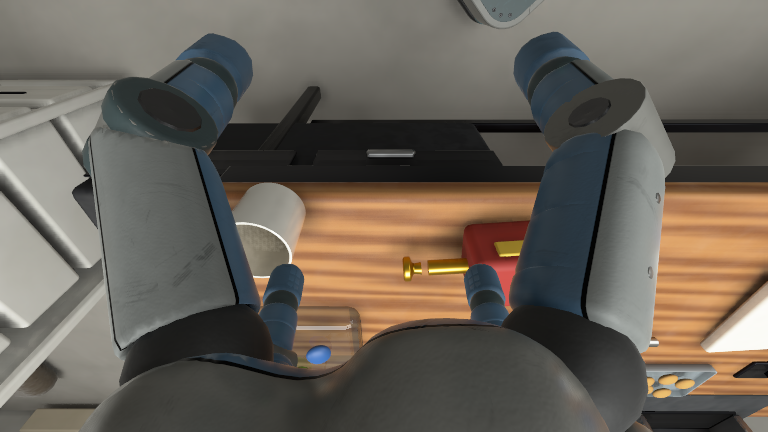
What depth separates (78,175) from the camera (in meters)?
0.865

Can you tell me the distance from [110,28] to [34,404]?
3.632 meters

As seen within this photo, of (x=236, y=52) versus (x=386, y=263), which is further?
(x=386, y=263)

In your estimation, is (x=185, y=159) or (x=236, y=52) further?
(x=236, y=52)

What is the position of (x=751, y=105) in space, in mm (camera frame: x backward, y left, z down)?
(-1055, -1300, -391)

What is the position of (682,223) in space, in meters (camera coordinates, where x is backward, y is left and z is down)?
(-0.435, -0.435, 0.011)

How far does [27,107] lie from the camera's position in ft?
2.489

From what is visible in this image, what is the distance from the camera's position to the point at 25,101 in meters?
0.809

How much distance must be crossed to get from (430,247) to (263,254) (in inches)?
9.60

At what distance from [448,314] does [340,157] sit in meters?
0.365

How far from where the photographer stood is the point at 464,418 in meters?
0.027

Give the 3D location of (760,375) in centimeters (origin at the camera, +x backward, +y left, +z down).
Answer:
(-69.9, -88.3, 37.4)

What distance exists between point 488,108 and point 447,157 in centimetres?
62.2

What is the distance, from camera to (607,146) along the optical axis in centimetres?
6.1

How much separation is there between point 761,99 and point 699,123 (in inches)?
17.70

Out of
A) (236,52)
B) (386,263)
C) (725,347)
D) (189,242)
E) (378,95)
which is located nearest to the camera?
(189,242)

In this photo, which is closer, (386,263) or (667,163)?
(667,163)

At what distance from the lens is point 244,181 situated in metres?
0.478

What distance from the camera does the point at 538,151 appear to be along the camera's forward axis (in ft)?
3.819

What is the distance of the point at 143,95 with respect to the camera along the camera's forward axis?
0.064 meters

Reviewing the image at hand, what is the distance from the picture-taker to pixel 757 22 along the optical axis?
2.971ft

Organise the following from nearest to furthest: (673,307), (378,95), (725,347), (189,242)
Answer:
(189,242) < (673,307) < (725,347) < (378,95)

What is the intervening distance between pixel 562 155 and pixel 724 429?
4.485 ft
